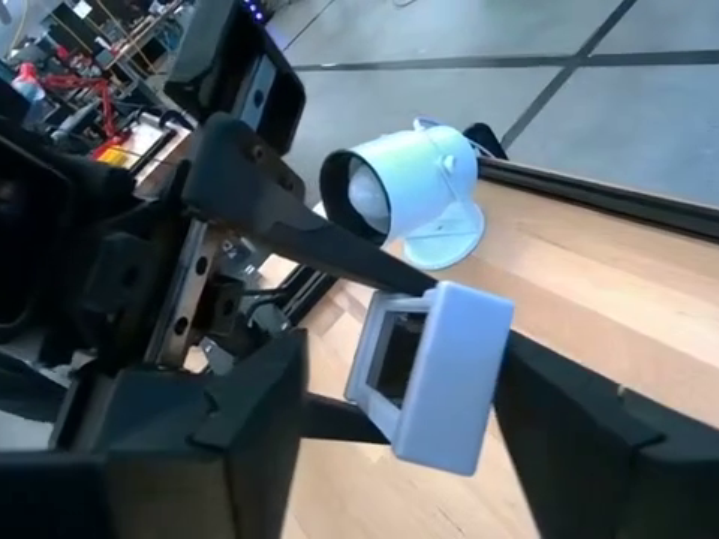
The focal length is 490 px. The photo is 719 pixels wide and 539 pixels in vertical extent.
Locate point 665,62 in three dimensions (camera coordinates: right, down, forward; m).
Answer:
(1.130, -0.765, 1.782)

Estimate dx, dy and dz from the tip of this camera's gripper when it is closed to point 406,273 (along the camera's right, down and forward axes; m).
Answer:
(0.003, -0.017, 0.025)

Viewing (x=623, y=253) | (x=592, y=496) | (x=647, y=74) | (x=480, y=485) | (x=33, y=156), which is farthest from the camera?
(x=647, y=74)

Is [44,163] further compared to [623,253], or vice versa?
[623,253]

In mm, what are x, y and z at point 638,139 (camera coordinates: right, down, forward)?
(938, -435, 1626)

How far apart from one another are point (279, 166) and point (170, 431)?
11.7 centimetres

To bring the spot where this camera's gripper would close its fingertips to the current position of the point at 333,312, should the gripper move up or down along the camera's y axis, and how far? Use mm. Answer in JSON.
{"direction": "down", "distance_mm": 37}

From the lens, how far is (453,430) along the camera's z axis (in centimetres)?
9.1

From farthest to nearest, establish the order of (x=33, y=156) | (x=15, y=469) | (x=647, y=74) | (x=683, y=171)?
(x=647, y=74) → (x=683, y=171) → (x=33, y=156) → (x=15, y=469)

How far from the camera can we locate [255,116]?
0.577 feet

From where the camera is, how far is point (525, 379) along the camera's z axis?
0.286 feet

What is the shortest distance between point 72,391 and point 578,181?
0.50m

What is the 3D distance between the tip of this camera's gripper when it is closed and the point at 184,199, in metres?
0.07

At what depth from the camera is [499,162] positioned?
0.61 m

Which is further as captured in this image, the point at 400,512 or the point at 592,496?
the point at 400,512

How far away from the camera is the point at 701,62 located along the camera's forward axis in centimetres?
167.8

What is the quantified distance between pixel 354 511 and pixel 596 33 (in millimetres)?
2350

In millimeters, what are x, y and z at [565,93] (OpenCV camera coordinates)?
(850, -727, 2001)

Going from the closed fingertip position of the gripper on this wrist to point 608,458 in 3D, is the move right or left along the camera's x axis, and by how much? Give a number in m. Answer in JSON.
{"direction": "right", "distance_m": 0.023}

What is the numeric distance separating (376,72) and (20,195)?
11.248 feet

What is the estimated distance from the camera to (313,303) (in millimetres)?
670

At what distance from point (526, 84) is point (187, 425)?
244.0 centimetres

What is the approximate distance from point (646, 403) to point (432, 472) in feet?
1.28

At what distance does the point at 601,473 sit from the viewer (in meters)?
0.07

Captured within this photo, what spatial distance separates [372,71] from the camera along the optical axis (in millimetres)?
3332

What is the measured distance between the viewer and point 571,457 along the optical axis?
7.3 centimetres

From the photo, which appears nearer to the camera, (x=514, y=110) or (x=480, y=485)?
(x=480, y=485)
